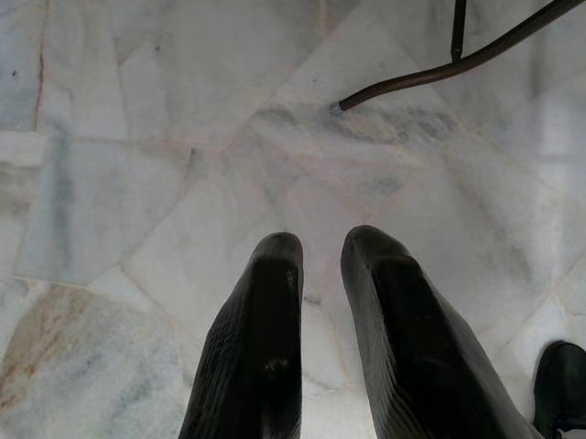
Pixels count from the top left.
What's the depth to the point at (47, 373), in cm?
73.9
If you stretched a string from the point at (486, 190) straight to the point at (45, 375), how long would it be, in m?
0.931
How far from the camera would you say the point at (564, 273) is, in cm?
63.3
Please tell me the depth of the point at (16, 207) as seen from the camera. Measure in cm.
83.9
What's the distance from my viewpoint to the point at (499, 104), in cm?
71.3
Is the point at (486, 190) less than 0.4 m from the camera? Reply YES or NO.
NO
